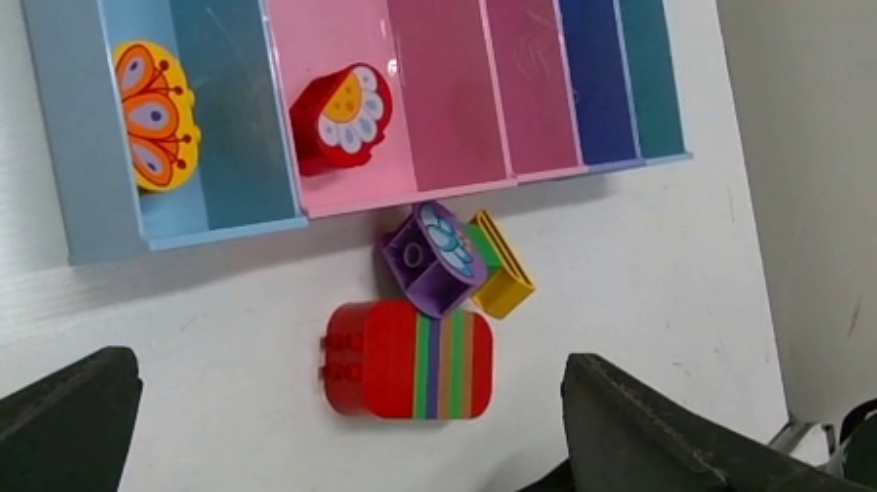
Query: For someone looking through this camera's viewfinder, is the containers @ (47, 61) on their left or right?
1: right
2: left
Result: 2
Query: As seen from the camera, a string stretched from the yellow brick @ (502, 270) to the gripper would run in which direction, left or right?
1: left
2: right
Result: 1
